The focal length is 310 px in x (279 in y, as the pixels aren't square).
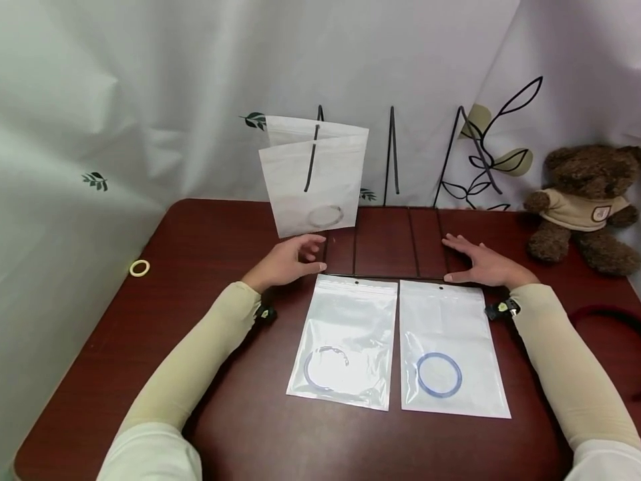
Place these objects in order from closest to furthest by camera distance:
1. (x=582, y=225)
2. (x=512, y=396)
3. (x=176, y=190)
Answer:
(x=512, y=396), (x=582, y=225), (x=176, y=190)

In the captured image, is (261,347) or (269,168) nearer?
(269,168)

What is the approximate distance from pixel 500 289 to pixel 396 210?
12.00 inches

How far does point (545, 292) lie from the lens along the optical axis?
1.492ft

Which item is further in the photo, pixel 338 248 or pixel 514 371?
pixel 338 248

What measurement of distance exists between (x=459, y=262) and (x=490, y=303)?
0.113m

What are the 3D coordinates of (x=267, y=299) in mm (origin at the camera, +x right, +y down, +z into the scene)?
(-100, 124, 594)

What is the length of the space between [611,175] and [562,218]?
12.1 cm

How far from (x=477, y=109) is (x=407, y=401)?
53.0 centimetres

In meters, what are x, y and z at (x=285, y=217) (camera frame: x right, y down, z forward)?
(-0.064, -0.048, 0.577)

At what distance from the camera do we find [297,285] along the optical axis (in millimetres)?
607

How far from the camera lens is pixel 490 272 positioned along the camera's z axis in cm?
52.1

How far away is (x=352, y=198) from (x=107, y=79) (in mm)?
448

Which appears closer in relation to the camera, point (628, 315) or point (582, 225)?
point (628, 315)

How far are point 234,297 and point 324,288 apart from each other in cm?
18.1

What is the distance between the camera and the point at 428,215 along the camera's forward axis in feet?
2.336

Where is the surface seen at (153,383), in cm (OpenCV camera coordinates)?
(-22.7, 21.5, 43.7)

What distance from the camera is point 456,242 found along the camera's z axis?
2.010 ft

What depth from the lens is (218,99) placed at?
0.533 metres

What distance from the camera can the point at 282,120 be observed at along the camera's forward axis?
0.486 m

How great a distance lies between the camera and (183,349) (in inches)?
17.97

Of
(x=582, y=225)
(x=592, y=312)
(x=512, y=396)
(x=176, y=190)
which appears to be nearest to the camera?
(x=512, y=396)

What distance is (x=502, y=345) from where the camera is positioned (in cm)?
50.3
